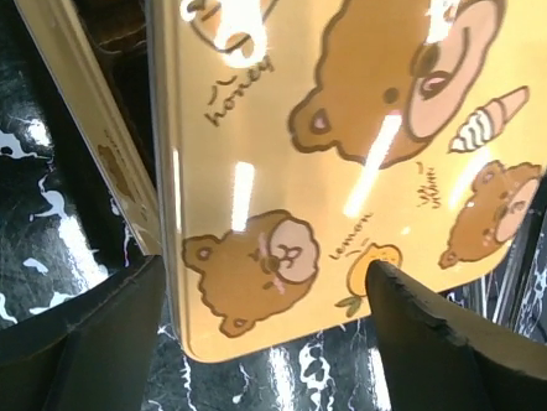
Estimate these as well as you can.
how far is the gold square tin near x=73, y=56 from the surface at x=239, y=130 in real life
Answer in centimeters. About 6.6 centimeters.
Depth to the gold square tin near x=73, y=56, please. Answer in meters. About 0.163 meters.
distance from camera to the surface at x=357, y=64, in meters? About 0.150 meters.
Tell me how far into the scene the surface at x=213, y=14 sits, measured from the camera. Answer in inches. About 4.9 inches.
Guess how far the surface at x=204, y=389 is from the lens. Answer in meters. About 0.279 meters.
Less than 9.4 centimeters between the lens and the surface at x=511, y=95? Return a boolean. False
